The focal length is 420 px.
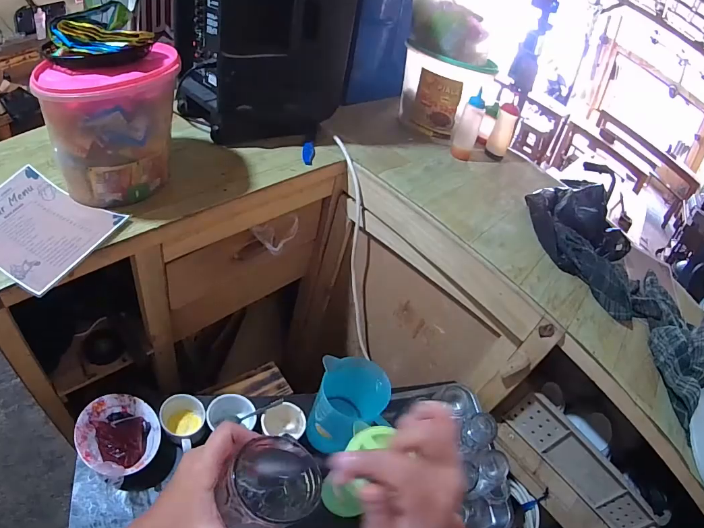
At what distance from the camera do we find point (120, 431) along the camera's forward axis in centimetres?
59.8

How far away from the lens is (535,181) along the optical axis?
41.47 inches

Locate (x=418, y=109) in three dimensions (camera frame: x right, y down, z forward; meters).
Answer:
(0.193, -0.402, 1.053)

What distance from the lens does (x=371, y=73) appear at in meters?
1.180

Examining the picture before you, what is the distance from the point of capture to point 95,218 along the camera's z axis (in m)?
0.595

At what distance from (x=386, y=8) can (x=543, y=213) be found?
2.542ft

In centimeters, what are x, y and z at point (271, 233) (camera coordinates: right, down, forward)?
(-16.5, -6.2, 83.6)

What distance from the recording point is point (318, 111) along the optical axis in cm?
90.2

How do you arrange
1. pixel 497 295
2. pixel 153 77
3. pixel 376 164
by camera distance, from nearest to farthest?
pixel 153 77 < pixel 497 295 < pixel 376 164

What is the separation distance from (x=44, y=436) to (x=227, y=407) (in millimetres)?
1107

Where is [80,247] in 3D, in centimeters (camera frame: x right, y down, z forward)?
(-41.7, -2.4, 54.5)

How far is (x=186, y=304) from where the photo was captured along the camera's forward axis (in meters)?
0.813

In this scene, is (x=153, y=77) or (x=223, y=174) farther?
(x=223, y=174)

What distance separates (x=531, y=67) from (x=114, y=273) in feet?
13.675

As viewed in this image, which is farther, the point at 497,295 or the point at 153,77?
the point at 497,295

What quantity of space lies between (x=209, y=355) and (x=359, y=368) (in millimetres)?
531

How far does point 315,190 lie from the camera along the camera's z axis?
0.899 metres

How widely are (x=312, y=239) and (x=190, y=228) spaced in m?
0.395

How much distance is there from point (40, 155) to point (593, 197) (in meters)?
1.291

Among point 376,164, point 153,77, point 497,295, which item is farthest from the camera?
point 376,164

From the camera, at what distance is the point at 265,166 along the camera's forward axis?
2.663ft

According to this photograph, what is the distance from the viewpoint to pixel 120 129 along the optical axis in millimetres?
546
